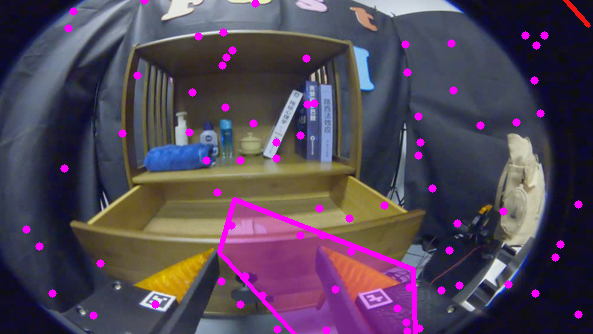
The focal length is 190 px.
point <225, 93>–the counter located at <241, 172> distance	16.9 inches.
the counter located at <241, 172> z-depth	16.5 inches.
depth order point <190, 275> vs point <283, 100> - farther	Point <283, 100>.
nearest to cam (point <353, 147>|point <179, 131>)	Point <353, 147>.
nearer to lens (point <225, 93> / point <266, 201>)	Point <266, 201>.
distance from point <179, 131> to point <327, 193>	20.9 inches.
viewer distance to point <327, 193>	22.6 inches.
